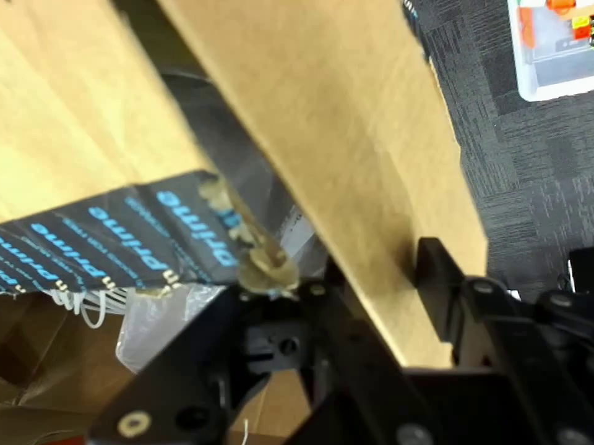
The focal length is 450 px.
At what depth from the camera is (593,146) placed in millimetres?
1342

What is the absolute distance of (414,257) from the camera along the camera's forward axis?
17.8 centimetres

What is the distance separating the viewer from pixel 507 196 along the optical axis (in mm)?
1558

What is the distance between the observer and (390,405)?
7.6 centimetres

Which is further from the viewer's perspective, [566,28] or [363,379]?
[566,28]

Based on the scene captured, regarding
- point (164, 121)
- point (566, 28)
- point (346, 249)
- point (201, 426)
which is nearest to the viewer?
point (201, 426)

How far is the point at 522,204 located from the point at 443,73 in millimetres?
578

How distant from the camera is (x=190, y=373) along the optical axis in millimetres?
92

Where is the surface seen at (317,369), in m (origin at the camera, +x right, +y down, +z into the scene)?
(0.005, 0.035, 0.106)

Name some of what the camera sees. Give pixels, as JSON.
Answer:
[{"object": "clear bin", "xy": [575, 68]}]

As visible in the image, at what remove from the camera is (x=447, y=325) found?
0.145 metres

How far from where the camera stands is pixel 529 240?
5.494 ft

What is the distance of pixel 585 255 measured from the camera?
5.319 feet

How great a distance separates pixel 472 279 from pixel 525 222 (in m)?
1.667

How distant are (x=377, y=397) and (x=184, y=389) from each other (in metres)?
0.037

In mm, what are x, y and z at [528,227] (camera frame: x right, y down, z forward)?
(834, 17, 1628)

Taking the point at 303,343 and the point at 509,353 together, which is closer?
the point at 509,353

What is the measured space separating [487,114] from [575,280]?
701 millimetres
